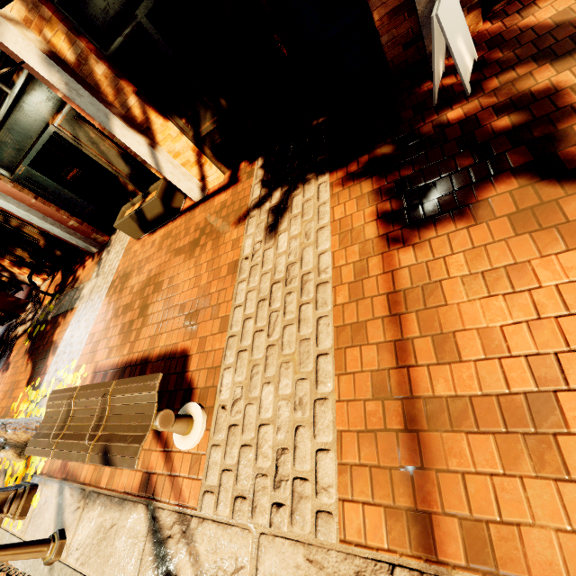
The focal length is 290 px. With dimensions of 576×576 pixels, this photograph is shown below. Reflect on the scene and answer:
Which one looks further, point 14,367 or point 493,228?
point 14,367

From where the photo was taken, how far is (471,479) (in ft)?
5.02

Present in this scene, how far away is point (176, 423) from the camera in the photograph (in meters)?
2.66

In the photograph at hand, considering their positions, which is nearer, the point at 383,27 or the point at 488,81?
the point at 488,81

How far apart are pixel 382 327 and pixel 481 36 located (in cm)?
327

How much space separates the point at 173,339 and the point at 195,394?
38.3 inches

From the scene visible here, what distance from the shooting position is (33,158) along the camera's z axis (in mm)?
5812

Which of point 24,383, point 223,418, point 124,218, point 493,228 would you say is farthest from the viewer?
point 24,383

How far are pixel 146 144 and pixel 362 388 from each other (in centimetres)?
457

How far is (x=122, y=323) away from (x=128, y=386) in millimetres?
2441

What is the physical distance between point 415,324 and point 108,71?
15.4ft

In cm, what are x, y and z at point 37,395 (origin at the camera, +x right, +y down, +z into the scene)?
(-473, 203, 543)

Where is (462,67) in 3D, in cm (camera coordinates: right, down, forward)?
(156, -197, 257)

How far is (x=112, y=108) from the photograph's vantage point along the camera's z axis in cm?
401

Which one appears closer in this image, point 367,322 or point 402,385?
point 402,385

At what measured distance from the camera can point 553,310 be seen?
1647 millimetres

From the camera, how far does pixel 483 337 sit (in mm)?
1787

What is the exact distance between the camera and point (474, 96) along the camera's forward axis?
2678mm

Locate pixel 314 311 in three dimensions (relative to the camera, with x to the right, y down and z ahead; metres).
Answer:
(0.24, 0.21, 2.59)

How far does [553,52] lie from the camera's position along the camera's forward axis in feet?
7.95

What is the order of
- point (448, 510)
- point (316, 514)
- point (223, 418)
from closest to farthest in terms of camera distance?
point (448, 510) → point (316, 514) → point (223, 418)

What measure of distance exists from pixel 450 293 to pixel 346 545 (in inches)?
66.9

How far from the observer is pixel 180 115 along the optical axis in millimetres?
4348
